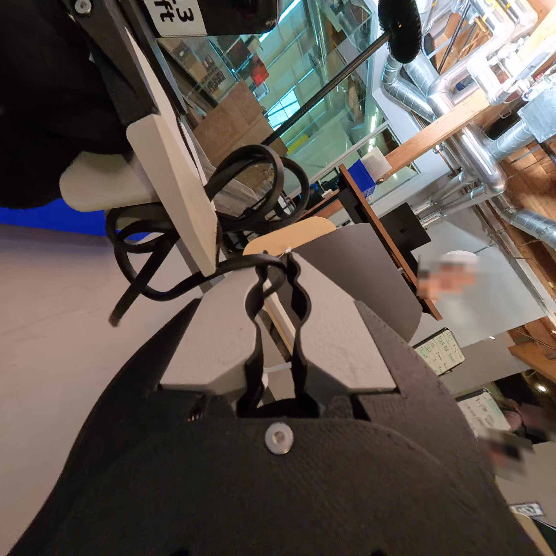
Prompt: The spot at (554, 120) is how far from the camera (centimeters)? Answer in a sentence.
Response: It's roughly 166cm from the lens.

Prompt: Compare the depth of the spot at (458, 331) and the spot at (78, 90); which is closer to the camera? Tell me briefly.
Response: Should be the spot at (78, 90).

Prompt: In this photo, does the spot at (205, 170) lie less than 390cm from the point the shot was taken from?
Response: yes

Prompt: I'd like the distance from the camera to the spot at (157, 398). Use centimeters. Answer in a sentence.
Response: The depth is 6cm.

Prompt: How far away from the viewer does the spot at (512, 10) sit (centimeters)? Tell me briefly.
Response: About 189cm.

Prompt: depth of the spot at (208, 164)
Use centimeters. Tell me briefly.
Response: About 314cm.

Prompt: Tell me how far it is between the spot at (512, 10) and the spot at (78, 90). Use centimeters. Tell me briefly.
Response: Roughly 339cm.

